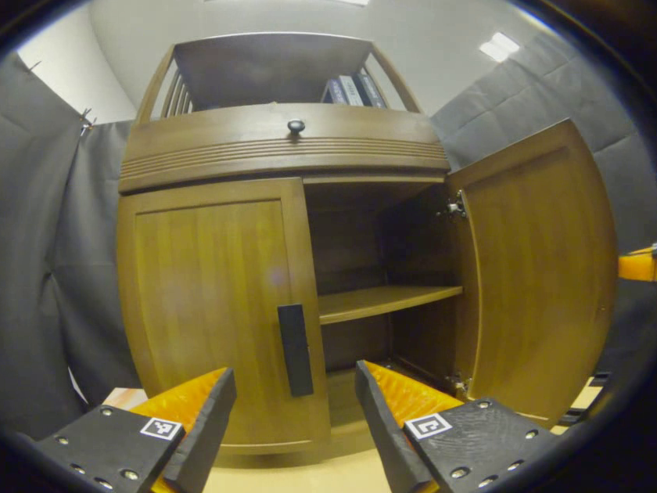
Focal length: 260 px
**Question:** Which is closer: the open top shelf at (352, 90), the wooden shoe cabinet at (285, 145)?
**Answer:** I'd say the wooden shoe cabinet.

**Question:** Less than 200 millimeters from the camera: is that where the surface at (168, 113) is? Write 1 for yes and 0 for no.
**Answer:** 0

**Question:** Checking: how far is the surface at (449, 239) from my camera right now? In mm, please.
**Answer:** The depth is 459 millimeters.

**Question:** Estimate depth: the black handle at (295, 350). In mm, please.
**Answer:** That's 293 millimeters.

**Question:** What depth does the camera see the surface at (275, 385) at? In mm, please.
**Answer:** Roughly 299 millimeters.

